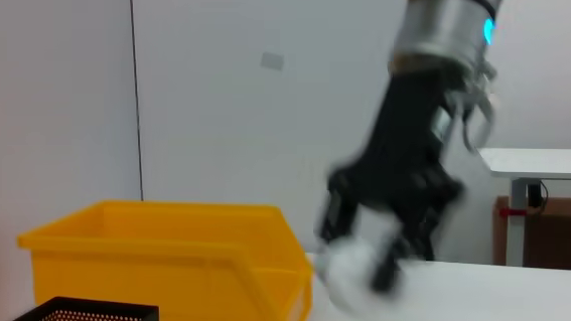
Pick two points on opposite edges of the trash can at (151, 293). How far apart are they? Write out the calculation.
Actual span ≈ 23.9 cm
Edges: (34, 291), (312, 296)
Span in the image = √((312 - 34)² + (296 - 291)²) = 278 px
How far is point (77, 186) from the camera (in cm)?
74.8
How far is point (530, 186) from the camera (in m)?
2.134
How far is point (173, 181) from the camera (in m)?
0.899
